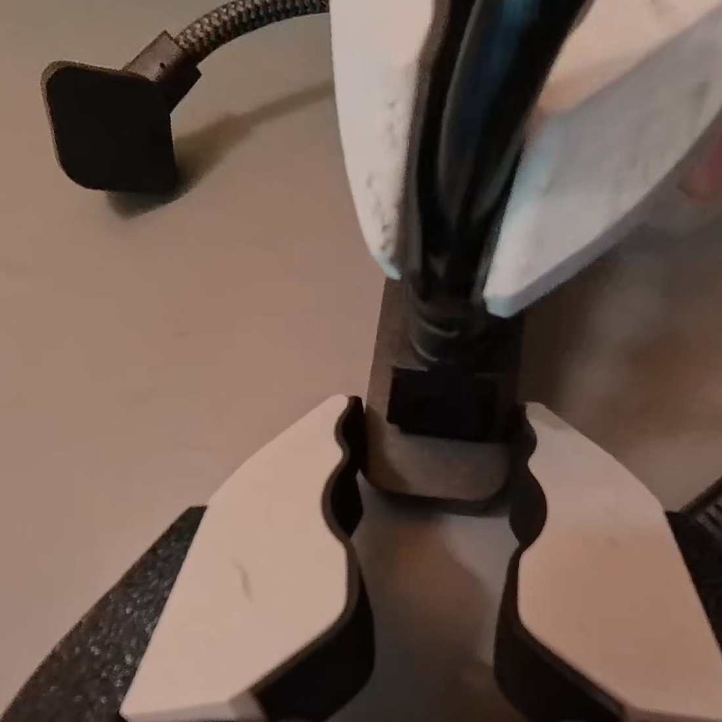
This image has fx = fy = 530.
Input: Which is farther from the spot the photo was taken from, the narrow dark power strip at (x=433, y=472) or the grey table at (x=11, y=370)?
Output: The grey table.
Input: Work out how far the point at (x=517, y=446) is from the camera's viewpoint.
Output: 11.5 centimetres.
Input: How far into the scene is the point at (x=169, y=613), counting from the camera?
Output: 7.2 centimetres.
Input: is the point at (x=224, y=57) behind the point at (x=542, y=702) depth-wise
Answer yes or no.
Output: Yes.
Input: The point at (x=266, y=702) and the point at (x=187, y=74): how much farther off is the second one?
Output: 14.5 centimetres.
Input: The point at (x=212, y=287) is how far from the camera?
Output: 19.3 centimetres.
